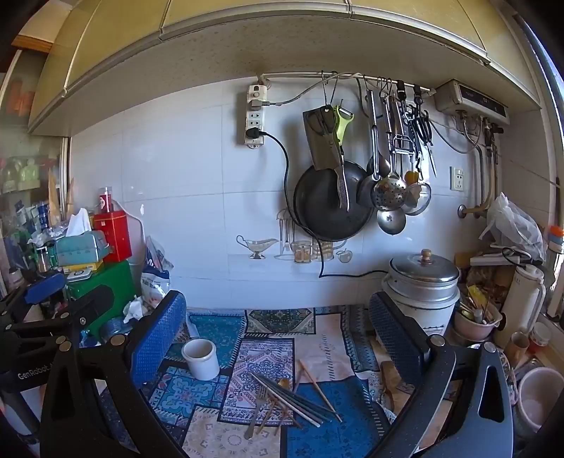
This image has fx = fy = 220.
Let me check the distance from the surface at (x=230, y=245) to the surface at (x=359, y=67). Straight line: 0.692 m.
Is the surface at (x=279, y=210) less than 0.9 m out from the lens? Yes.
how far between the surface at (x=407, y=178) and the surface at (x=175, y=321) Straight line: 0.643 m.
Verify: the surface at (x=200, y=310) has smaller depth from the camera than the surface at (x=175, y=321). No.
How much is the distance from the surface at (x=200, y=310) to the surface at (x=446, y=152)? Around 1.084 m.
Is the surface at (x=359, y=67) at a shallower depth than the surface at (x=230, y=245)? Yes.
